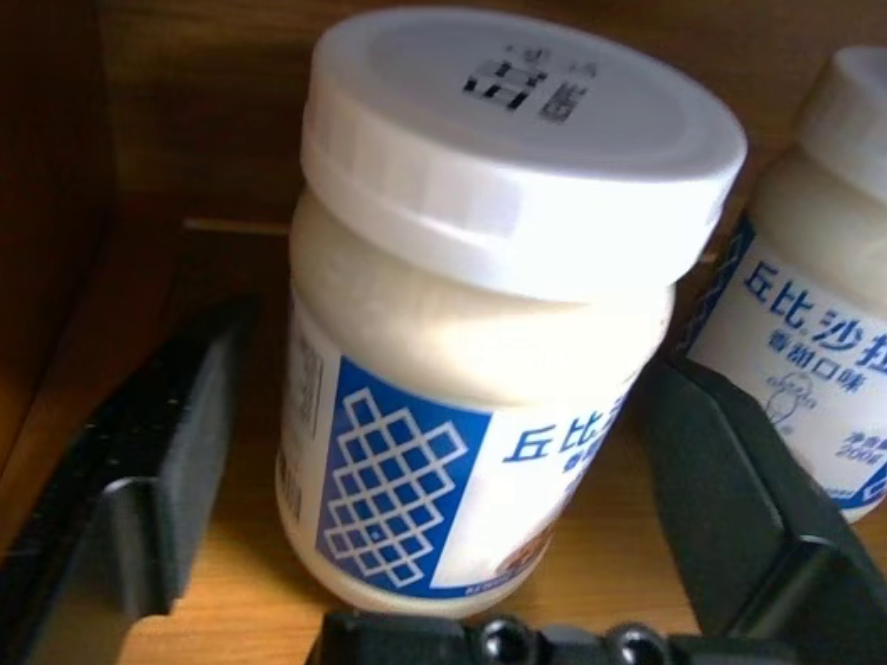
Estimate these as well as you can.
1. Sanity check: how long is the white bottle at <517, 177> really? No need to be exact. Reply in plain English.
That's around 9 cm.
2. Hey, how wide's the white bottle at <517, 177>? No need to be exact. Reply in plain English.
5 cm wide.
